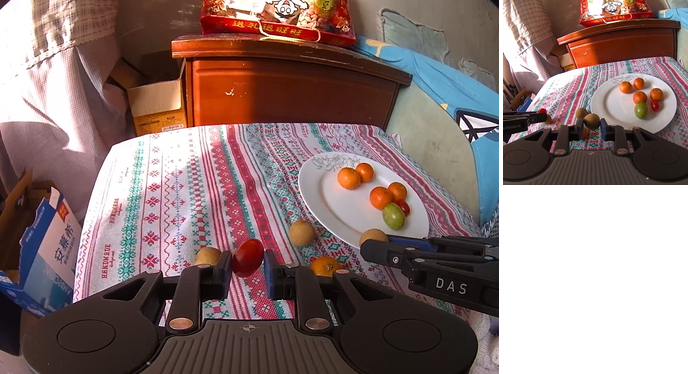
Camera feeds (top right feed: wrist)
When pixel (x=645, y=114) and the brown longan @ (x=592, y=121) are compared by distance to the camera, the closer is the brown longan @ (x=592, y=121).
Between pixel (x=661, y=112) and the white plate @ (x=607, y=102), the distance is 0.130 m.
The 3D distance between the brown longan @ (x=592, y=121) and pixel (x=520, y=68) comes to 0.637 m.
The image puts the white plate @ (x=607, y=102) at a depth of 0.257 m.
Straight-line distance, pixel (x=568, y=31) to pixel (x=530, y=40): 0.369 m.
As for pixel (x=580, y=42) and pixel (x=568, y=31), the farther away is pixel (x=568, y=31).
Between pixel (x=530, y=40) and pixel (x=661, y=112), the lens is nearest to pixel (x=661, y=112).
